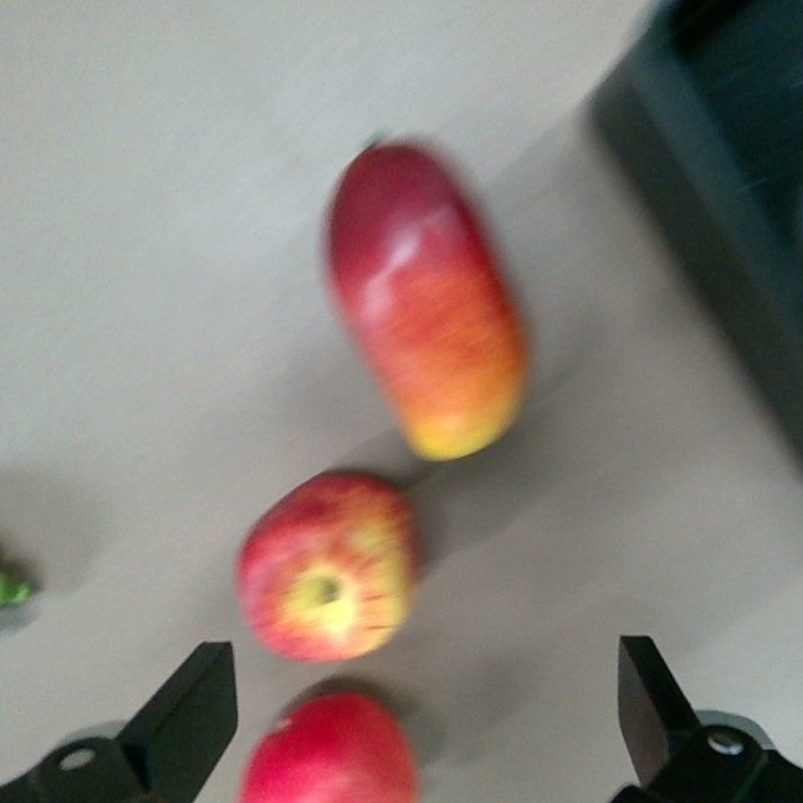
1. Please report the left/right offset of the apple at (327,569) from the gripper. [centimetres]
Something like 4.3 cm to the left.
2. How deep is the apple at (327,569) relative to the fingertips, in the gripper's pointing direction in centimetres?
Estimated 7.2 cm.
